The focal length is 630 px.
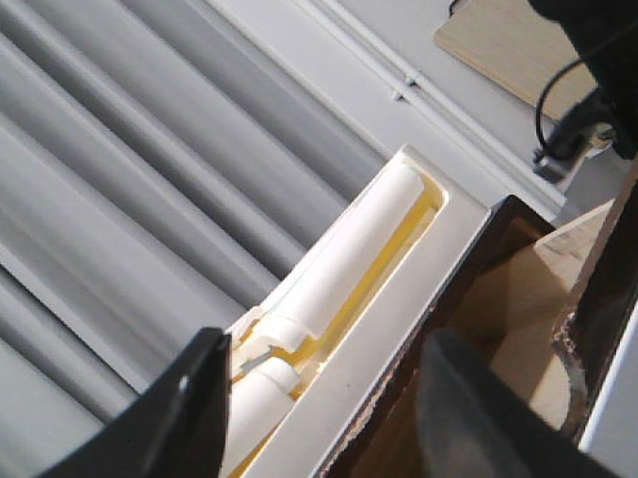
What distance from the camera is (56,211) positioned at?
880 millimetres

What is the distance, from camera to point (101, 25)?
3.407 feet

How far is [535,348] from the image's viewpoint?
0.420 m

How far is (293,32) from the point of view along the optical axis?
46.16 inches

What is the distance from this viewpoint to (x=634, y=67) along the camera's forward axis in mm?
418

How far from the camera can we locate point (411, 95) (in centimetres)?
117.1

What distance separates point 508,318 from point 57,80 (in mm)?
820

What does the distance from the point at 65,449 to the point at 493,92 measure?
99.6 cm

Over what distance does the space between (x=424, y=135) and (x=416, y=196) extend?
80.1 centimetres

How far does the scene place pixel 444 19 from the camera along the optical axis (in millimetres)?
1328

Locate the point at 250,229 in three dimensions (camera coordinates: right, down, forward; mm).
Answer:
(-105, -14, 976)

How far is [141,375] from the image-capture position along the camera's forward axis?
0.808 metres

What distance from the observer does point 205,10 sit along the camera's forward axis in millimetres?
1130

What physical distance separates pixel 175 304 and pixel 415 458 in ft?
1.899

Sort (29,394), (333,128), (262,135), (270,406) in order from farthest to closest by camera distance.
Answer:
(333,128) > (262,135) > (29,394) > (270,406)

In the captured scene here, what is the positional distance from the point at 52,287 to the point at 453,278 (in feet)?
1.994

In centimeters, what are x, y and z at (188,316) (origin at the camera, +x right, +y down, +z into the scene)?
(-17.7, 10.4, 87.7)

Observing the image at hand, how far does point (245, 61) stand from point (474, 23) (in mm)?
552

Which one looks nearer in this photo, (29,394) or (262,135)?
(29,394)

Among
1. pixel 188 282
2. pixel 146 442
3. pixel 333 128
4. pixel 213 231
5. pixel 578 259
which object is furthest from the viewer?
pixel 333 128

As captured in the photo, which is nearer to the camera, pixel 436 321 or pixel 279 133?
pixel 436 321

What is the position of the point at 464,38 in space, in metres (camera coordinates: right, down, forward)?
(0.311, -0.429, 1.331)
